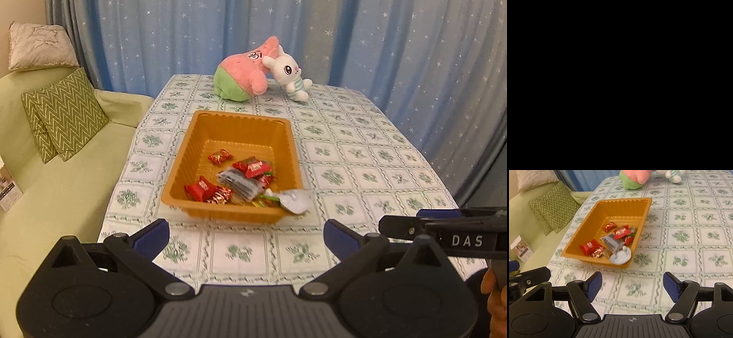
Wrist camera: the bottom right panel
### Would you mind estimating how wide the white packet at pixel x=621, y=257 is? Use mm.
30 millimeters

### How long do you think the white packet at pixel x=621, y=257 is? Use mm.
49 millimeters

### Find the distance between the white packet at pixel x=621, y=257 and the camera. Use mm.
309 millimeters

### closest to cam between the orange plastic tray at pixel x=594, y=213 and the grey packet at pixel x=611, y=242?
the grey packet

